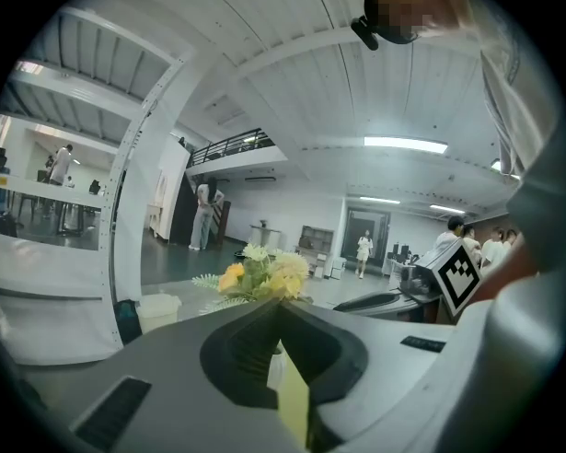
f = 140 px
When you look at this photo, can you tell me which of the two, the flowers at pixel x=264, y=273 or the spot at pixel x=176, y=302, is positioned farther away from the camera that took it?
The spot at pixel x=176, y=302.

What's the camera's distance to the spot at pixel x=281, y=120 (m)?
Around 2.051 m.

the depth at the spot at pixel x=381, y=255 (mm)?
Around 5053 mm.

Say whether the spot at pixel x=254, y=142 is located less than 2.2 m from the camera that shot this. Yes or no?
No.

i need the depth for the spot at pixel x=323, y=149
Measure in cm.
Around 265.8 cm.

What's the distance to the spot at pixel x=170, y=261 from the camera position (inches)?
Around 69.2 in.

